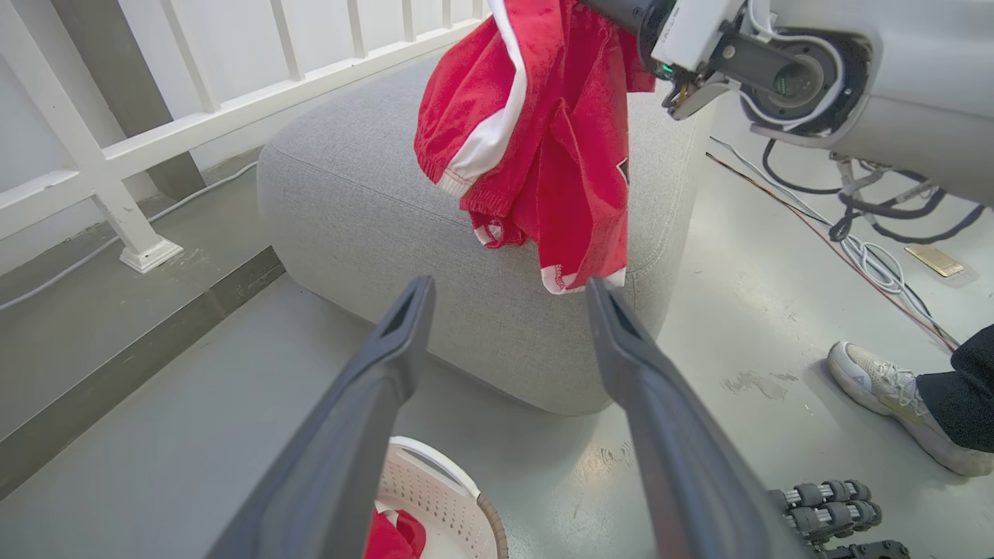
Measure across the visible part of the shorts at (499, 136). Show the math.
Actual span ≈ 14.2 cm
Edges: (417, 124), (628, 156)
Span in pixels = √((628 - 417)² + (156 - 124)²) = 213 px
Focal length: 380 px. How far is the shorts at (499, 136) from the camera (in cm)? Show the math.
Depth = focal length × actual span / span in pixels = 380 × 14.2 / 213 = 25.3 cm
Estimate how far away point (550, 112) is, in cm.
23.8
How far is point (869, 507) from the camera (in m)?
0.341
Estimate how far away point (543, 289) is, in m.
0.368
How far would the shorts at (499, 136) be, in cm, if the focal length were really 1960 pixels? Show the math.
Depth = focal length × actual span / span in pixels = 1960 × 14.2 / 213 = 130.7 cm
